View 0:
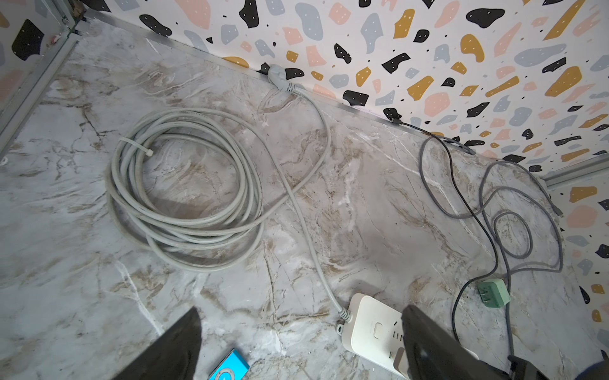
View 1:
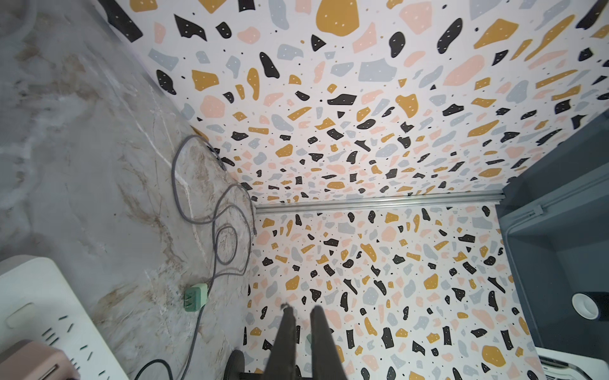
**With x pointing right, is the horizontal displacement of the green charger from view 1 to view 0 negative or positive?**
positive

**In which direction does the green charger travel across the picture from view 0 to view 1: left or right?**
left

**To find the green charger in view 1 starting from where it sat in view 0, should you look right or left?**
left

